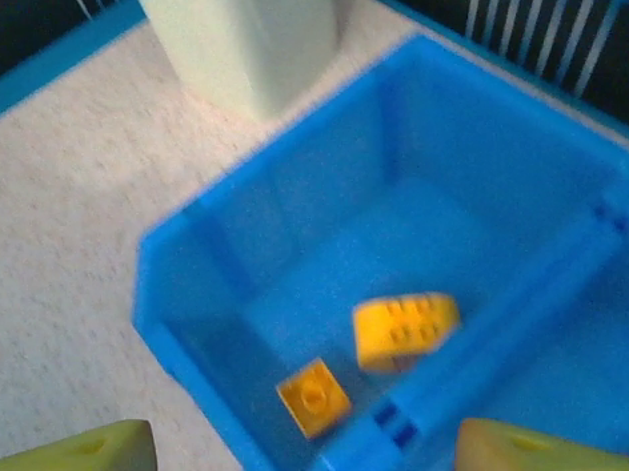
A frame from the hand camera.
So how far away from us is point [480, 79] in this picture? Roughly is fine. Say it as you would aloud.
twenty-nine centimetres
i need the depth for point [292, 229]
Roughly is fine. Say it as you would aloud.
thirty-four centimetres
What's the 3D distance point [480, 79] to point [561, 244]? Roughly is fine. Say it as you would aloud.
eleven centimetres
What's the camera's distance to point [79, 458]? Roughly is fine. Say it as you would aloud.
seven centimetres
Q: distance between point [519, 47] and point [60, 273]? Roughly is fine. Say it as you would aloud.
forty-two centimetres
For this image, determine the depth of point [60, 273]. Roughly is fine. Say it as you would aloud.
forty centimetres
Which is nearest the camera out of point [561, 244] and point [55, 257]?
point [561, 244]
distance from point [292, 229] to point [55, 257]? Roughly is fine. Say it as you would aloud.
twenty centimetres
